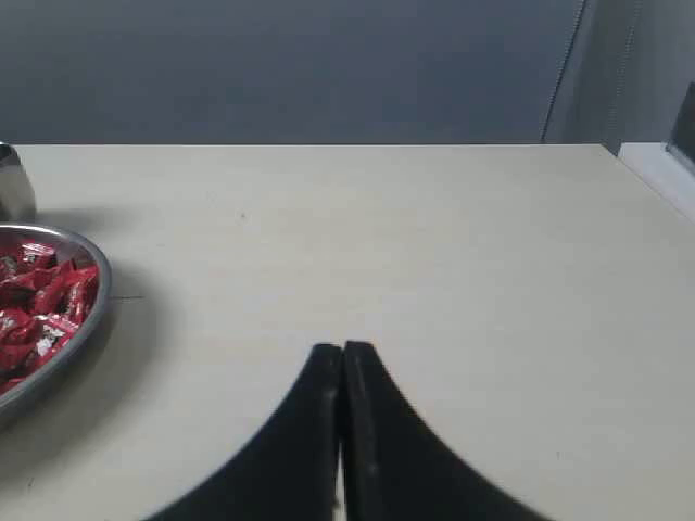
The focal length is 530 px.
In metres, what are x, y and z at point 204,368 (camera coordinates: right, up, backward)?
(-0.096, -0.089, -0.364)

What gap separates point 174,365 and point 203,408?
0.045 m

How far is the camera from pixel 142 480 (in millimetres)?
296

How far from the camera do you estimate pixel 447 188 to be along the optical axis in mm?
587

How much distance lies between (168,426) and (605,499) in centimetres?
25.1

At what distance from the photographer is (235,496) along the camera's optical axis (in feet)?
0.205

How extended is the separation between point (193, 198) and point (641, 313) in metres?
0.424

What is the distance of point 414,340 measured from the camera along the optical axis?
0.390 meters

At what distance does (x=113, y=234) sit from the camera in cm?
49.7

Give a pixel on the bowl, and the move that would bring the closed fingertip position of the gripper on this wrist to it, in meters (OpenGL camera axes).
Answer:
(96, 307), offset (-0.165, -0.015, -0.237)

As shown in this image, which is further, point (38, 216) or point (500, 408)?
point (38, 216)

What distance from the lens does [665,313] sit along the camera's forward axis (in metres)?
0.421

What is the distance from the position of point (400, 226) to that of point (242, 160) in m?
0.226

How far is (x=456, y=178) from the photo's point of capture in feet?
1.992

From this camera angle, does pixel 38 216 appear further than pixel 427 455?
Yes

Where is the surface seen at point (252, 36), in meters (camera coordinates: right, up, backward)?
(-0.143, 0.306, -0.821)

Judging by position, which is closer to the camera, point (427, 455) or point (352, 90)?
point (427, 455)

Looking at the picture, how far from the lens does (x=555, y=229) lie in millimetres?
519
